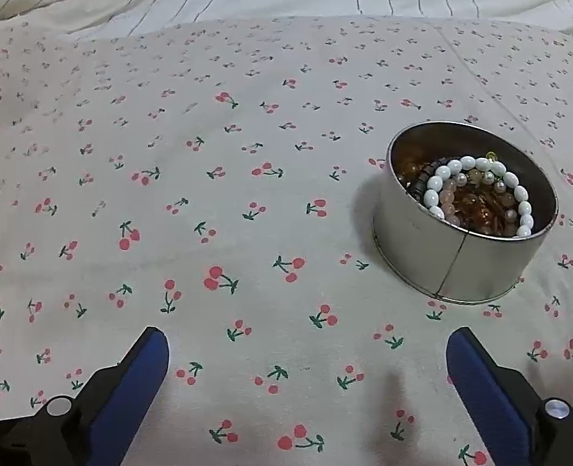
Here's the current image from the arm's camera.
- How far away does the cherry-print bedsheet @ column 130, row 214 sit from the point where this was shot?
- It's 207 mm away.
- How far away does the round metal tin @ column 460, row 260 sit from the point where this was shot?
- It's 152 mm away.
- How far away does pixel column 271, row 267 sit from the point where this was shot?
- It's 183 mm away.
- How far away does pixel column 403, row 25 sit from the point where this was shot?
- It's 391 mm away.
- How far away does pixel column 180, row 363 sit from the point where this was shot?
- It's 157 mm away.
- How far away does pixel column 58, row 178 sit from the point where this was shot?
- It's 224 mm away.
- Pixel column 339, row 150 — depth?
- It's 242 mm away.
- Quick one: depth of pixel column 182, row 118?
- Looks like 259 mm.
